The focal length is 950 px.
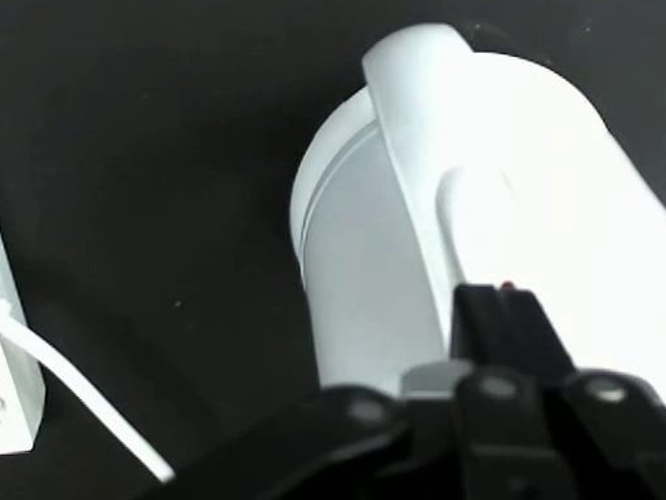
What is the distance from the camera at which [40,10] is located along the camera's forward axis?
33.5 cm

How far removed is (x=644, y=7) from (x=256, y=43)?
0.15 m

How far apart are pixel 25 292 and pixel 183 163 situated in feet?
0.30

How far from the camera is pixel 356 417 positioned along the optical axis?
118 mm

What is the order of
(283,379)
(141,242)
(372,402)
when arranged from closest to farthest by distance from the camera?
(372,402) < (141,242) < (283,379)

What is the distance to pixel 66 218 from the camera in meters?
0.38

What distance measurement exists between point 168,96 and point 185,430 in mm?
169

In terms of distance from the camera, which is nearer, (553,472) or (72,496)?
(553,472)

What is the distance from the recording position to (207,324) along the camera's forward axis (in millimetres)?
415

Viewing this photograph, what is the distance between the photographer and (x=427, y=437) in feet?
0.41

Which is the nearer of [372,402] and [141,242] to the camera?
[372,402]

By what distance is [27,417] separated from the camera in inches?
15.31

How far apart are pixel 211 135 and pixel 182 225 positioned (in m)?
0.04

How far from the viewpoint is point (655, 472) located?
0.336ft

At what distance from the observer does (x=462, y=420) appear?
0.393 feet

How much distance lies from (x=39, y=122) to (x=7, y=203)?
0.04m

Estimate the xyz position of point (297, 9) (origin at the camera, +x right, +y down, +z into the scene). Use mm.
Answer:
(-13, -87, 343)

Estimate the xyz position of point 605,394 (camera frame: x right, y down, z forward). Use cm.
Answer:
(3.7, 1.9, 12.7)

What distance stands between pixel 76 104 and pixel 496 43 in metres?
0.16

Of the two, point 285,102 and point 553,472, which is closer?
point 553,472

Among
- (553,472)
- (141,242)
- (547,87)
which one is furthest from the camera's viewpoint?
(141,242)

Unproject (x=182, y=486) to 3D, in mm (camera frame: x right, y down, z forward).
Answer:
(-17, 26, 105)

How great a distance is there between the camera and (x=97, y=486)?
45.7 centimetres
